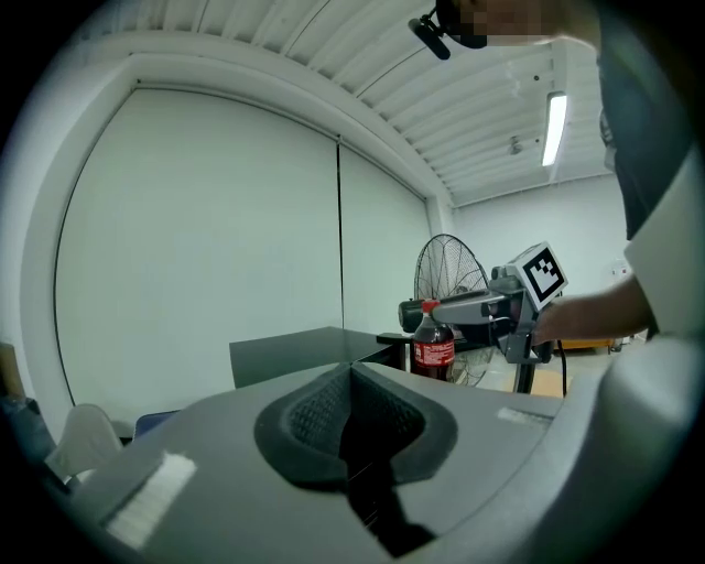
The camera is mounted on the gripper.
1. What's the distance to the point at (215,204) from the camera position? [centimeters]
65.2 cm
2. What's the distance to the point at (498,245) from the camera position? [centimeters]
234.6 cm
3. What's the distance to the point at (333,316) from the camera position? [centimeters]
111.3 cm
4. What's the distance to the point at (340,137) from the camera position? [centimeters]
121.8 cm
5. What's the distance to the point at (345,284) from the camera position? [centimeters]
121.0 cm
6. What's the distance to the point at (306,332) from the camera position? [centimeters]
56.5 cm
